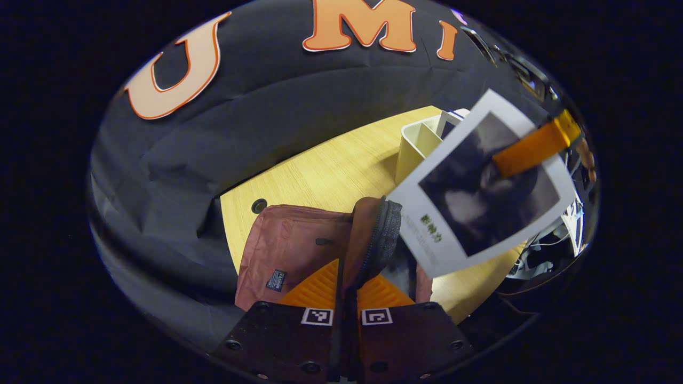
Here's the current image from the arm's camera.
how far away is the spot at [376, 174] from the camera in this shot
494mm.
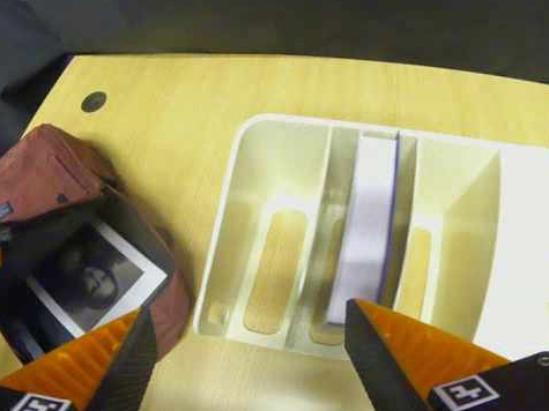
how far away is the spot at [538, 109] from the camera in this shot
517mm.
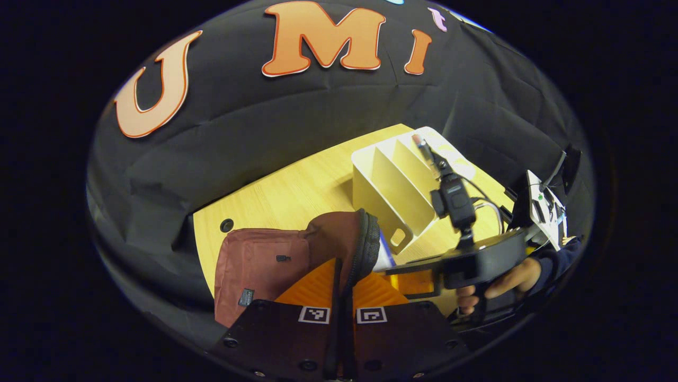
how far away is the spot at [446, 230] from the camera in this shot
430mm.
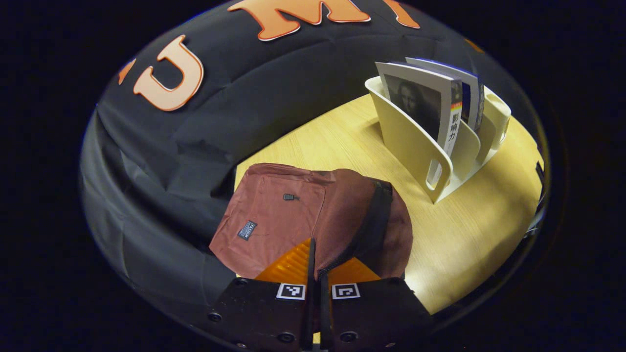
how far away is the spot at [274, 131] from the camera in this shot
546mm.
